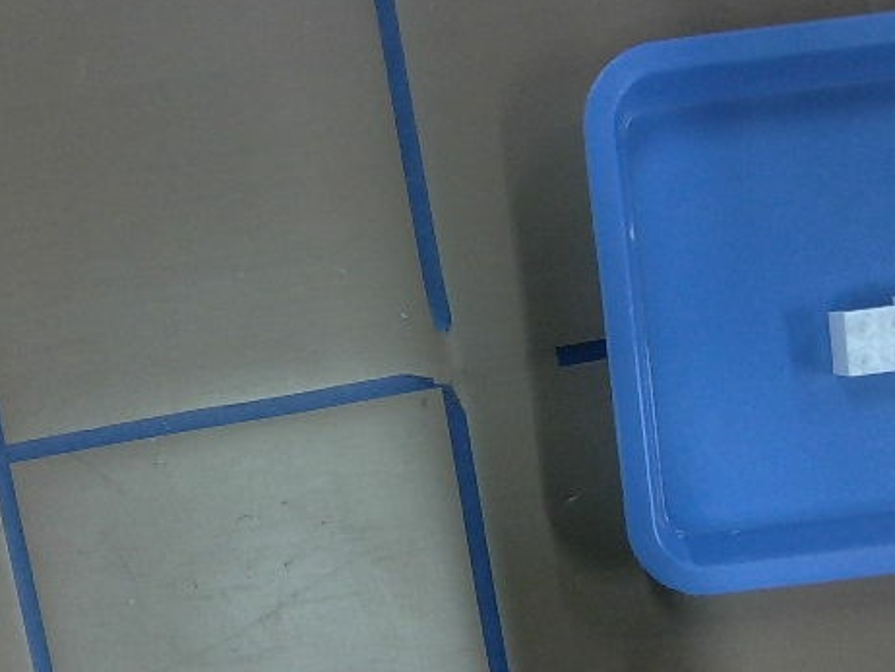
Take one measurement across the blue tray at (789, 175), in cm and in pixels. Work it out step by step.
Actual span ≈ 26.5 cm
Edges: (812, 25), (872, 573)
Span in pixels = √((872 − 812)² + (573 − 25)²) = 551 px
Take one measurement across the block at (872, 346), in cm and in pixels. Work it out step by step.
Actual span ≈ 3.2 cm
Edges: (868, 309), (875, 373)
Span in pixels = √((875 − 868)² + (373 − 309)²) = 64 px
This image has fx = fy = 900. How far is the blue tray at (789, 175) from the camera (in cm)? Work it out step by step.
Distance = focal length × actual span ÷ span in pixels = 900 × 26.5 ÷ 551 = 43.3 cm
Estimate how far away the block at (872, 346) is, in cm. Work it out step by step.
Distance = focal length × actual span ÷ span in pixels = 900 × 3.2 ÷ 64 = 45.0 cm
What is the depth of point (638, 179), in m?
0.456
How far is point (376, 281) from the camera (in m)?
0.465
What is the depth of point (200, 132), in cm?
46.1
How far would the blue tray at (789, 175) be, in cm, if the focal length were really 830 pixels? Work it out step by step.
Distance = focal length × actual span ÷ span in pixels = 830 × 26.5 ÷ 551 = 39.9 cm
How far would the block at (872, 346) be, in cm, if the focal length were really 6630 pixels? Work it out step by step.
Distance = focal length × actual span ÷ span in pixels = 6630 × 3.2 ÷ 64 = 331.5 cm
